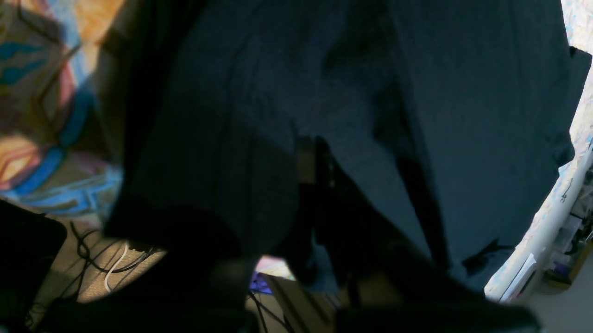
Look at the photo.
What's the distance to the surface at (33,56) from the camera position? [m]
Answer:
0.074
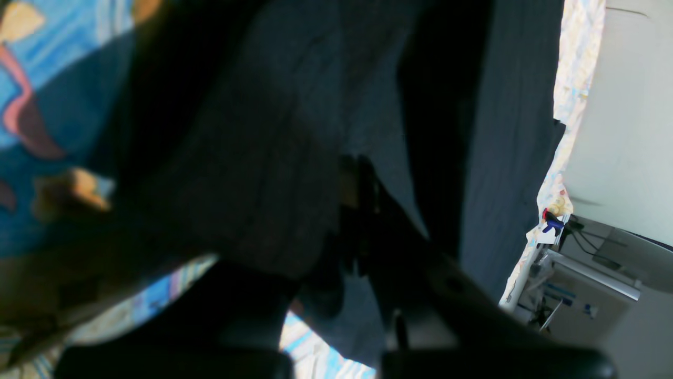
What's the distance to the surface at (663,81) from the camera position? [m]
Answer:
0.633
